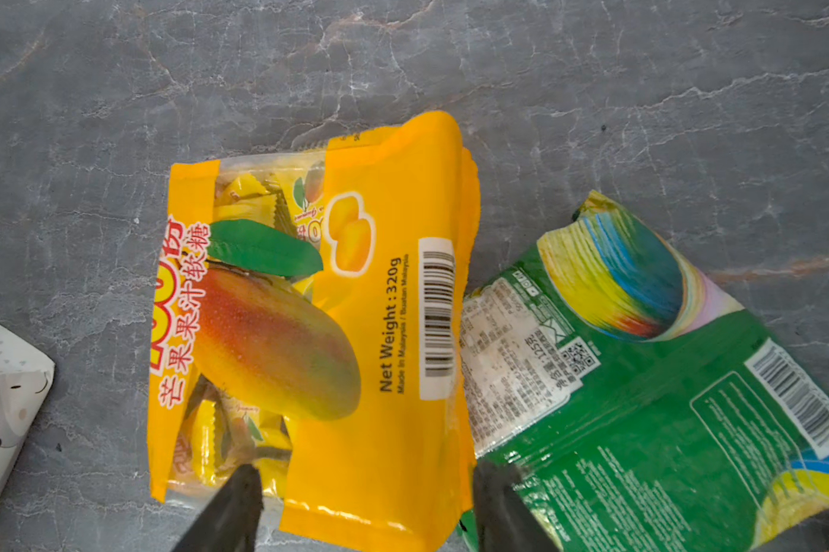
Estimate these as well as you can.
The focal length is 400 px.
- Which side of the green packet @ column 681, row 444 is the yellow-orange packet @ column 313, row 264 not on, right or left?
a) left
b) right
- b
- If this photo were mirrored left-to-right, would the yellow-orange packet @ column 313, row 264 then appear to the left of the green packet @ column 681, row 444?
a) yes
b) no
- b
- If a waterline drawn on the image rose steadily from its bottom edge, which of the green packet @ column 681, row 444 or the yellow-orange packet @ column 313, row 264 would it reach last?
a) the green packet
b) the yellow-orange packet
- b
